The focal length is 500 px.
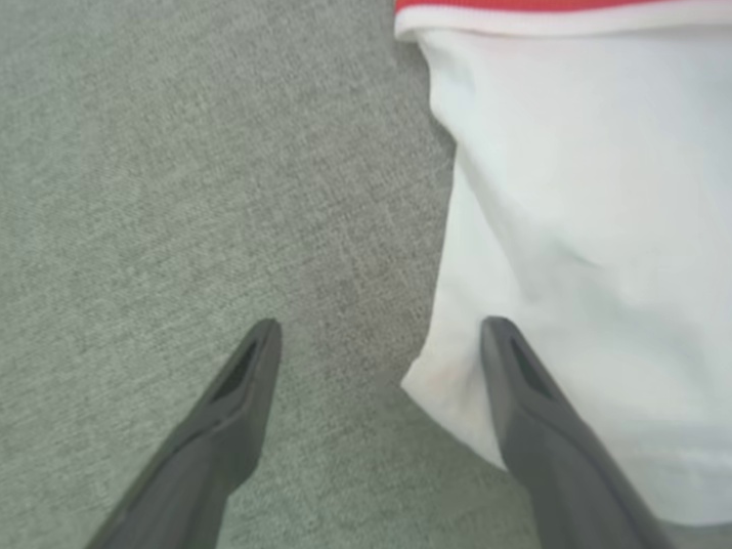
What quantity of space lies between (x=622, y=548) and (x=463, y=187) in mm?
80

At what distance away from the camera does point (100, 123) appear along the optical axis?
5.93 inches

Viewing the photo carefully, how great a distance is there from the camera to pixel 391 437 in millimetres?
108

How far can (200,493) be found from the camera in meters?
0.07

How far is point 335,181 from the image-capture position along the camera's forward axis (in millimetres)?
127

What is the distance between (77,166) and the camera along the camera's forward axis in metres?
0.15

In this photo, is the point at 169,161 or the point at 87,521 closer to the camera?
the point at 87,521

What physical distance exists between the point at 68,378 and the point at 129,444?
2.6 cm

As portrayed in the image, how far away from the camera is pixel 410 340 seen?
11.3 centimetres

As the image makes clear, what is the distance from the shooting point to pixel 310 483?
108mm

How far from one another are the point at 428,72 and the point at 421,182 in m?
0.03

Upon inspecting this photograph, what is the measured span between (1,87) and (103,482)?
0.14 meters

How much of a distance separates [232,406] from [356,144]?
75 mm

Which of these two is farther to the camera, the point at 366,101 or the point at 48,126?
the point at 48,126

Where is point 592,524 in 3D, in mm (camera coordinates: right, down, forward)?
(31, 34, 63)

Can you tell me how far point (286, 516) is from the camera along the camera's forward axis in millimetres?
108

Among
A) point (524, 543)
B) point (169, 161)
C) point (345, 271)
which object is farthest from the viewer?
point (169, 161)

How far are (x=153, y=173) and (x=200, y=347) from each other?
52 mm

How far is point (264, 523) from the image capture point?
0.11m

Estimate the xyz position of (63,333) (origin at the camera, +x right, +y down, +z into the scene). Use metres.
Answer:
(-0.080, 0.016, 0.131)

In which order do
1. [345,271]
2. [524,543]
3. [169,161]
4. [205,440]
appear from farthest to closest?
[169,161] → [345,271] → [524,543] → [205,440]

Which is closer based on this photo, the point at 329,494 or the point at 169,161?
the point at 329,494

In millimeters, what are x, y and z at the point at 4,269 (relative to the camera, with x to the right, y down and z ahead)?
(-103, -1, 142)
